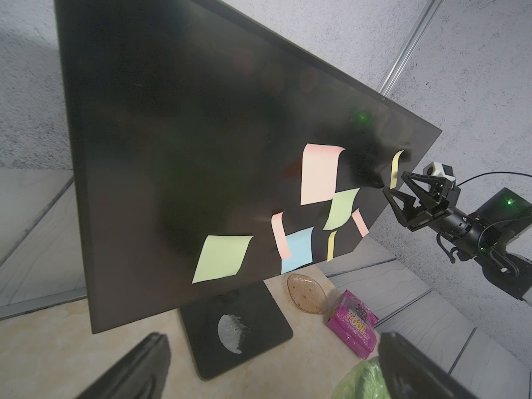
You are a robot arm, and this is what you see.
Q: how far are the fingertips from the green sticky note located at (222, 255)? Use cm. Just the number.
=> 24.0
Q: how far are the fingertips from the curled pink note located at (277, 226)? Use cm. Just the number.
=> 25.9
